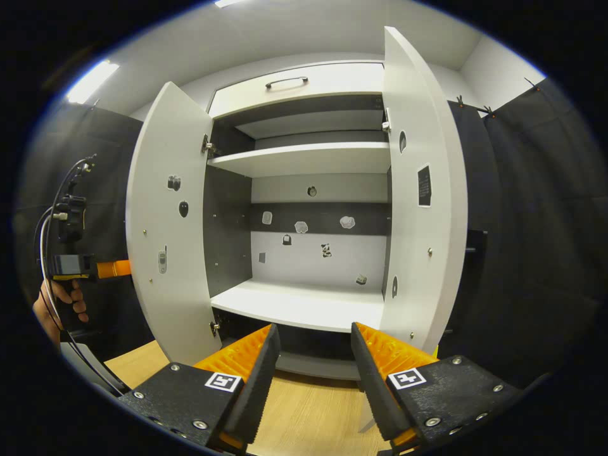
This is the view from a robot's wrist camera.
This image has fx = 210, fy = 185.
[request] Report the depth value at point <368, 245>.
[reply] approx. 52.2 centimetres
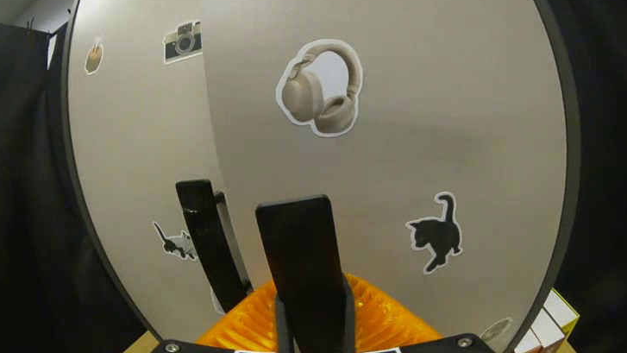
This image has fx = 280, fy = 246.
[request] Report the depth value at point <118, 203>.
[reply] approx. 23.8 centimetres
